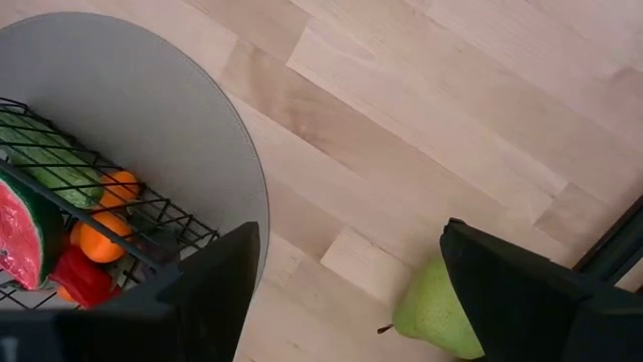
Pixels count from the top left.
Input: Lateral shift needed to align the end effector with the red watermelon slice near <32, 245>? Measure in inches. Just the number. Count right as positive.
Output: -9.9
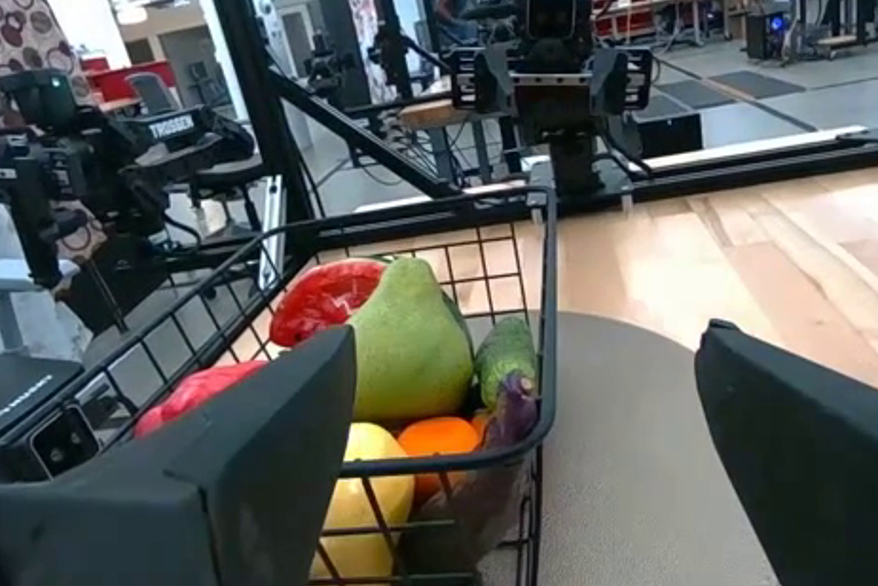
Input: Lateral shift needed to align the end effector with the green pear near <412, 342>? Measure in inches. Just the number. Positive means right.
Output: -2.0
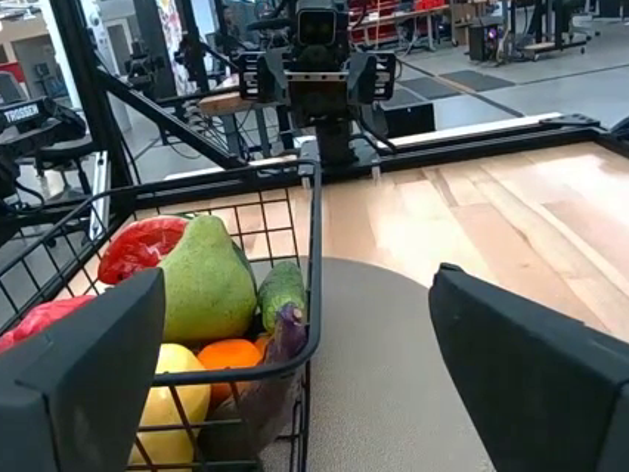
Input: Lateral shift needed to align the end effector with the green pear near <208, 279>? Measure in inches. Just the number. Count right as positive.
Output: -2.0
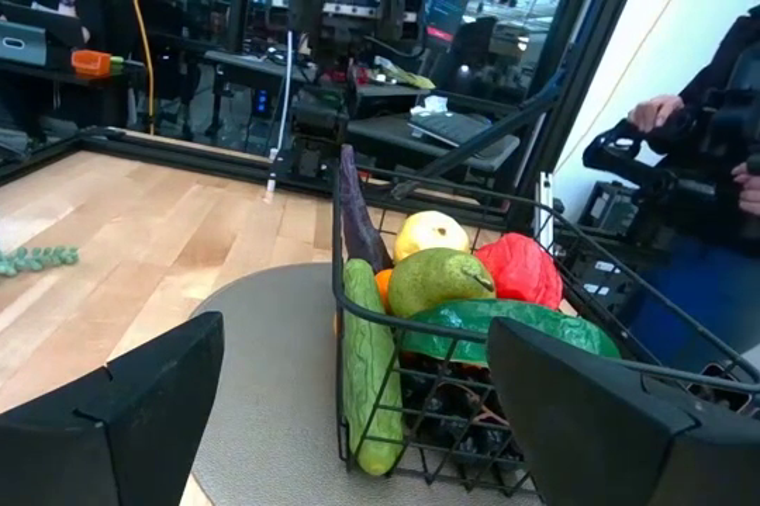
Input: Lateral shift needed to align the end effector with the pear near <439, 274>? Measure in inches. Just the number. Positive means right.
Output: +3.0
